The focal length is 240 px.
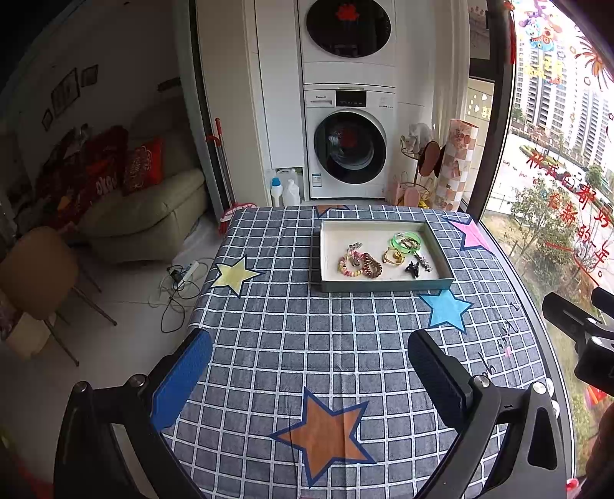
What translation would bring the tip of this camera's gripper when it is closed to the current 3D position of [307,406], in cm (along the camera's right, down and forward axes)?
(-0.3, 18.8, 18.9)

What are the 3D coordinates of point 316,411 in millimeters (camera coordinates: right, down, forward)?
(10, 228, 311)

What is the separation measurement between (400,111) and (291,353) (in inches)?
63.20

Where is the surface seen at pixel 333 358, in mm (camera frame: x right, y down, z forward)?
(40, 161, 376)

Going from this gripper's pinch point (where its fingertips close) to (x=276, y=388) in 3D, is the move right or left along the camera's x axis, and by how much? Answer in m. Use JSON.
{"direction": "left", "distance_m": 0.053}

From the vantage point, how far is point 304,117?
4.363 feet

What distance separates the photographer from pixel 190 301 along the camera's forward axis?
1.169 m

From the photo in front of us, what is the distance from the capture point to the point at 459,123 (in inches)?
34.34

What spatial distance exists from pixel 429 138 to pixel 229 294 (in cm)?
146.2

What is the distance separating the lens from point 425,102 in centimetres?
122.3

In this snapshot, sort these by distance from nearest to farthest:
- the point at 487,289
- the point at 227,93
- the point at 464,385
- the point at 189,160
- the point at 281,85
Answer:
1. the point at 464,385
2. the point at 487,289
3. the point at 227,93
4. the point at 281,85
5. the point at 189,160

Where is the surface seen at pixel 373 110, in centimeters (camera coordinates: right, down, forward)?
(40.6, -97.0, 124.8)

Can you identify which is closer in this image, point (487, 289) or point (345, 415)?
point (345, 415)

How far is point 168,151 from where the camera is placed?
1.305 metres

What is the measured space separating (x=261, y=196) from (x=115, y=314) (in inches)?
48.03

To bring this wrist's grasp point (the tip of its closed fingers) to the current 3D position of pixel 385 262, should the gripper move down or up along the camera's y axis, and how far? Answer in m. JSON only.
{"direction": "up", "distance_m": 0.034}

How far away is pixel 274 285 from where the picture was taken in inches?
19.63

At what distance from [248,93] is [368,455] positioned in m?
1.417

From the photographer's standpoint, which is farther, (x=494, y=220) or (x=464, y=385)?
(x=494, y=220)

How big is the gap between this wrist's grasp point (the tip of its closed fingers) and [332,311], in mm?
322

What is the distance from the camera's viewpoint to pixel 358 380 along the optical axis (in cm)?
34.5

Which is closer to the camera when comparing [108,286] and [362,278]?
[362,278]

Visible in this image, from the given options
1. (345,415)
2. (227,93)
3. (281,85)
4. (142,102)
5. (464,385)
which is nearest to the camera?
(464,385)

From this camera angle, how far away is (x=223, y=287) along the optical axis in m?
0.503

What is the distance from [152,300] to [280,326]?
3.797 feet

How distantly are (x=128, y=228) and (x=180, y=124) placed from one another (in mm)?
795

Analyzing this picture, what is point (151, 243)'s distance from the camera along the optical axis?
1.123 metres
